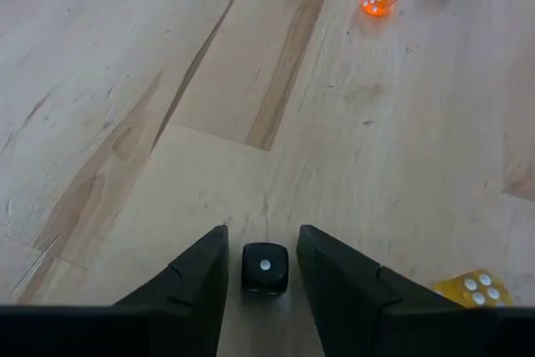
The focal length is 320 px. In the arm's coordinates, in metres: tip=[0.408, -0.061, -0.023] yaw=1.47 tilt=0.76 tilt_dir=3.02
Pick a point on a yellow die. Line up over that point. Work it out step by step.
Yellow die: at (478, 288)
Going straight down, the gripper lands at: (266, 238)
Error right in the image ≈ 0.059 m
Error up in the image ≈ -0.018 m
Image right, in the arm's axes = (cos(yaw), sin(yaw)) = (cos(1.47), sin(1.47)) = (0.101, 0.995)
Image up, in the arm's axes = (-sin(yaw), cos(yaw)) = (-0.995, 0.101)
Move = error right · image right + error up · image up = 0.059 · (0.101, 0.995) + (-0.018) · (-0.995, 0.101) = (0.024, 0.057) m
Target = tip + move = (0.408, -0.061) + (0.024, 0.057) = (0.432, -0.004) m
Length of the move = √(0.024² + 0.057²) = 0.062 m
Lined up already (within 0.02 m)? 0.062 ≥ 0.02, so no
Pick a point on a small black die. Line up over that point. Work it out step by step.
Small black die: at (265, 268)
Going straight down, the gripper lands at: (266, 238)
Error right in the image ≈ -0.002 m
Error up in the image ≈ -0.012 m
Image right, in the arm's axes = (cos(yaw), sin(yaw)) = (cos(1.47), sin(1.47)) = (0.101, 0.995)
Image up, in the arm's axes = (-sin(yaw), cos(yaw)) = (-0.995, 0.101)
Move = error right · image right + error up · image up = -0.002 · (0.101, 0.995) + (-0.012) · (-0.995, 0.101) = (0.012, -0.003) m
Target = tip + move = (0.408, -0.061) + (0.012, -0.003) = (0.420, -0.064) m
Length of the move = √(0.012² + (-0.003)²) = 0.012 m
Lined up already (within 0.02 m)? 0.012 < 0.02, so yes
